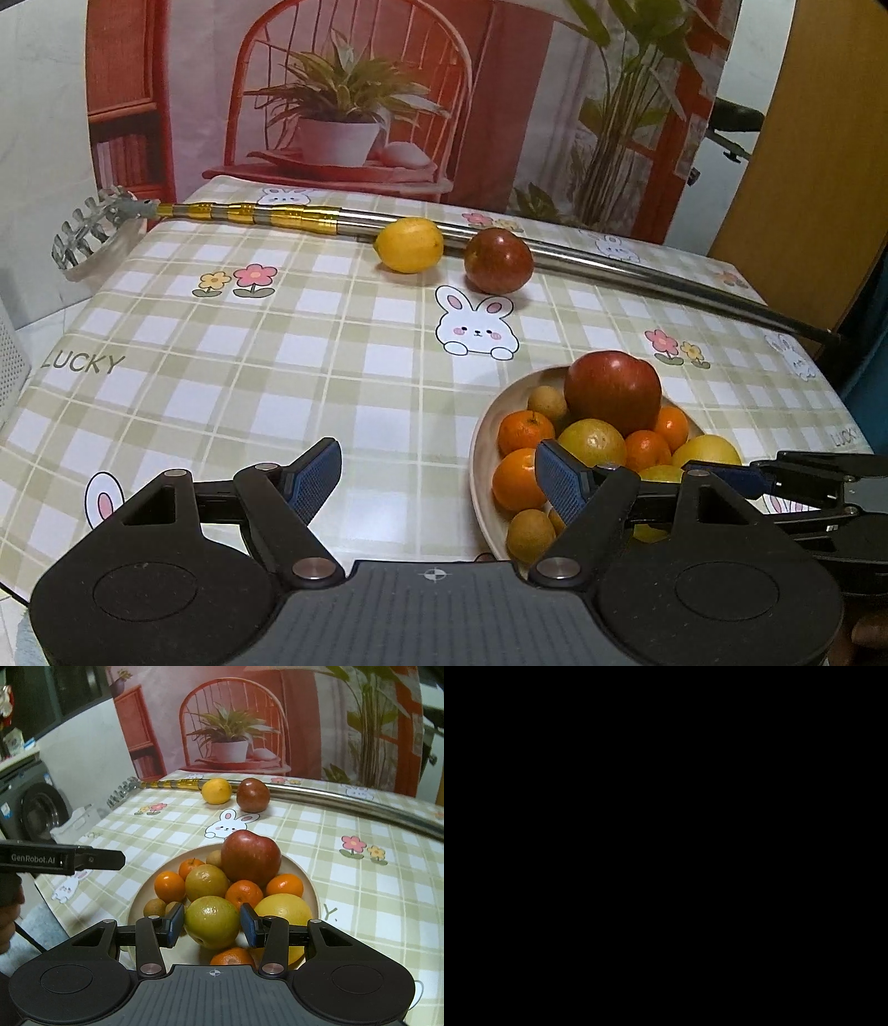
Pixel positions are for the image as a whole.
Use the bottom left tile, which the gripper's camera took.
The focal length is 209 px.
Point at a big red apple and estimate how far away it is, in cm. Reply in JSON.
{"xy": [250, 857], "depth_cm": 20.2}
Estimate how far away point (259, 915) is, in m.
0.152
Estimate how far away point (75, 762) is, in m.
1.137
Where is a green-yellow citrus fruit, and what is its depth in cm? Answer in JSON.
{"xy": [211, 922], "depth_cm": 13.5}
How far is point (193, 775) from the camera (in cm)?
62.9
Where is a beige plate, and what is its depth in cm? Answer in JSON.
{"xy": [306, 880], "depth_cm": 19.8}
